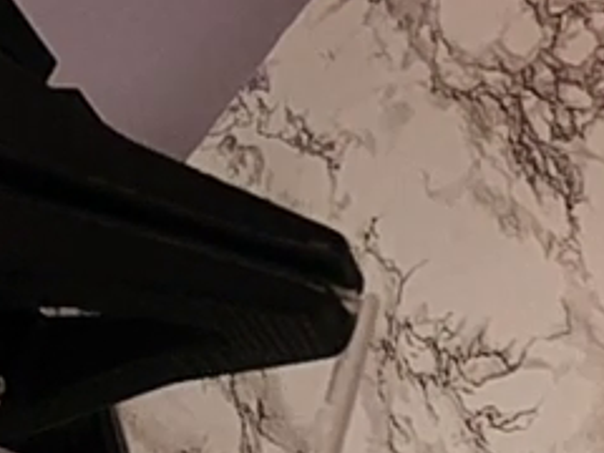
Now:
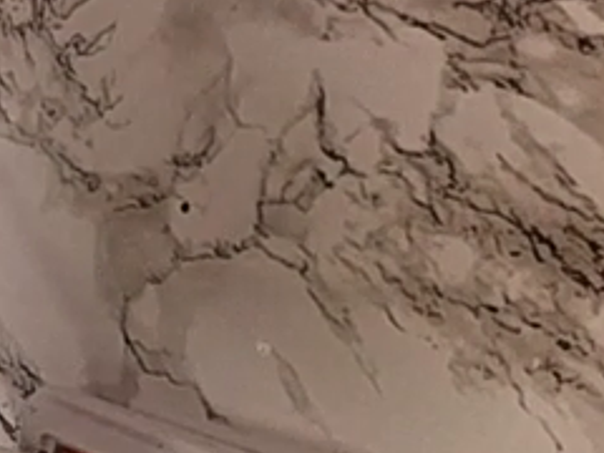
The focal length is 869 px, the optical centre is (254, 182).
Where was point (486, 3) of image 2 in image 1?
out of view
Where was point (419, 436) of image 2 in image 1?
out of view
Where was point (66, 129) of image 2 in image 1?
out of view
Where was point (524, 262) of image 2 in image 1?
out of view
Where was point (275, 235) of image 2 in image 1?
out of view
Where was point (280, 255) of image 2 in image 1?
out of view
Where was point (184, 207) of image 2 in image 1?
out of view
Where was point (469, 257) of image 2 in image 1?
out of view
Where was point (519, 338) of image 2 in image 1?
out of view
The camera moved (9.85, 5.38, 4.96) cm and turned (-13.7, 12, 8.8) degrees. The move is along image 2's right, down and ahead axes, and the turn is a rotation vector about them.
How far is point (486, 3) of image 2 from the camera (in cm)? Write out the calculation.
Match in image 1: out of view, so can't triangulate
Depth ≈ 20.5 cm
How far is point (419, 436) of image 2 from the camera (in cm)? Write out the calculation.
Match in image 1: out of view, so can't triangulate
Depth ≈ 19.1 cm
